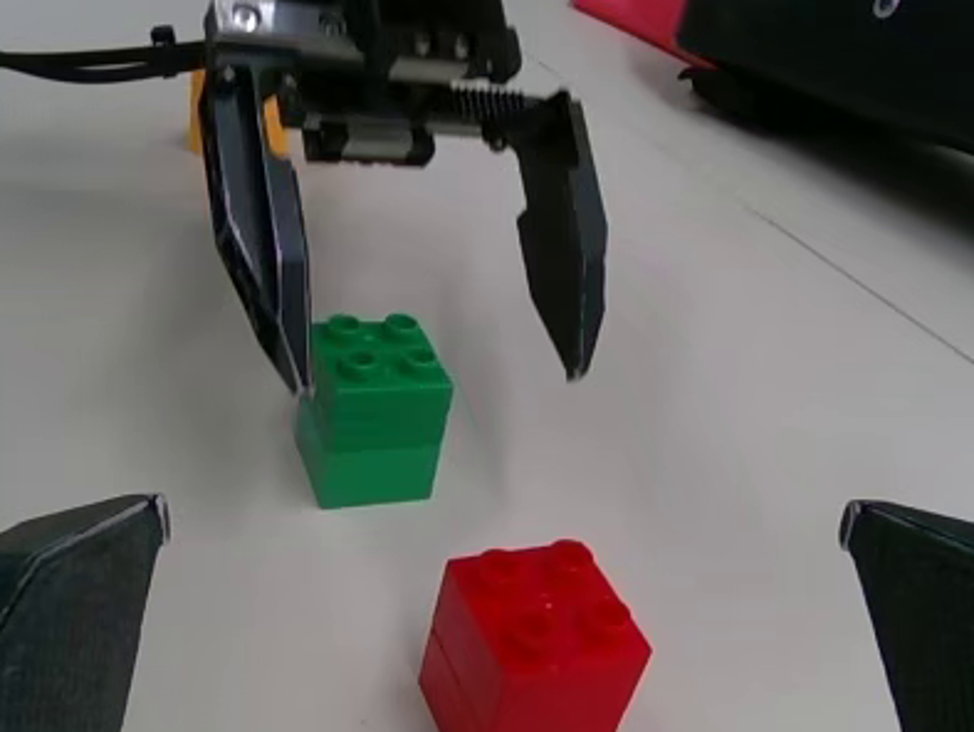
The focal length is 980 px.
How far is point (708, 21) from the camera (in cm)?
56.8
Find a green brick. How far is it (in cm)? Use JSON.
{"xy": [376, 404], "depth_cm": 23.1}
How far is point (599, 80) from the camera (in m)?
0.609
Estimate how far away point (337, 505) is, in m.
0.251
